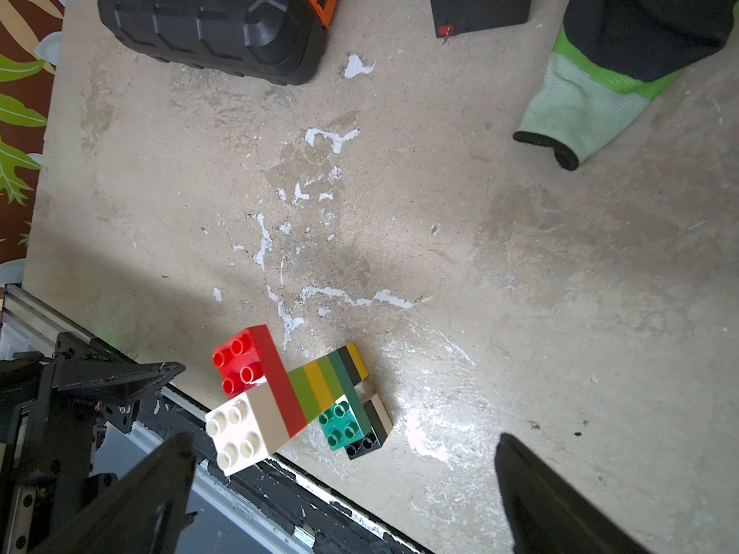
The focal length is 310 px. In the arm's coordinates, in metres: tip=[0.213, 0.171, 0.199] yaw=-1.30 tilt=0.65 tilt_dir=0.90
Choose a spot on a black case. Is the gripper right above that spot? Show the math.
Black case: at (261, 39)
Where the gripper would land: (430, 350)
Offset right in the image ≈ -0.125 m
Offset up in the image ≈ 0.244 m
Image right, in the arm's axes = (cos(yaw), sin(yaw)) = (cos(-1.30), sin(-1.30)) = (0.267, -0.964)
Image up, in the arm's axes = (-sin(yaw), cos(yaw)) = (0.964, 0.267)
Move = offset right × image right + offset up × image up = -0.125 × (0.267, -0.964) + 0.244 × (0.964, 0.267) = (0.202, 0.186) m
Target = tip + move = (0.213, 0.171) + (0.202, 0.186) = (0.415, 0.357) m
Length of the move = √(0.202² + 0.186²) = 0.275 m
Lined up (within 0.02 m)? 0.275 ≥ 0.02, so no
